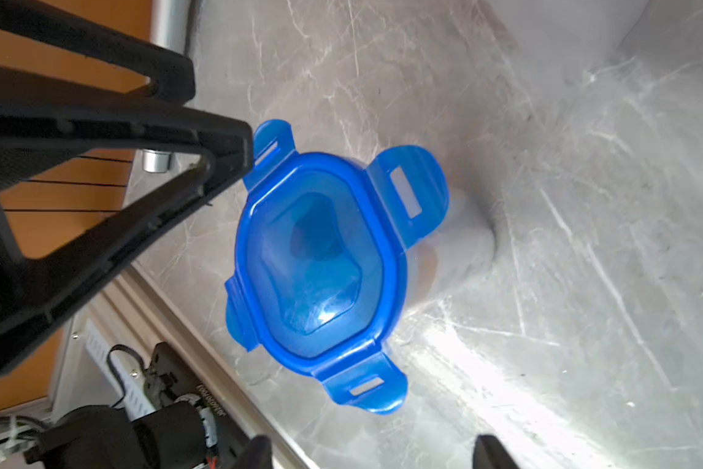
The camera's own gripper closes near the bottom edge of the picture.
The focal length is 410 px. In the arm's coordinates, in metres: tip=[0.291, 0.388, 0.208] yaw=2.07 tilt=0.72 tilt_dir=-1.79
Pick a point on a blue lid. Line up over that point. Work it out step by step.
Blue lid: pixel (334, 220)
Where the gripper would land: (548, 305)
Error right in the picture ≈ -0.051 m
Error up in the picture ≈ 0.051 m
Picture right, in the arm's axes = (cos(yaw), sin(yaw)) = (cos(2.07), sin(2.07)) = (-0.479, 0.878)
Picture up, in the arm's axes = (-sin(yaw), cos(yaw)) = (-0.878, -0.479)
Move = error right × picture right + error up × picture up = -0.051 × (-0.479, 0.878) + 0.051 × (-0.878, -0.479) = (-0.020, -0.069) m
Goal = tip + move = (0.291, 0.388) + (-0.020, -0.069) = (0.271, 0.319) m
Distance to move = √((-0.020)² + (-0.069)²) = 0.072 m
Already lined up (within 0.02 m)? 0.072 ≥ 0.02, so no
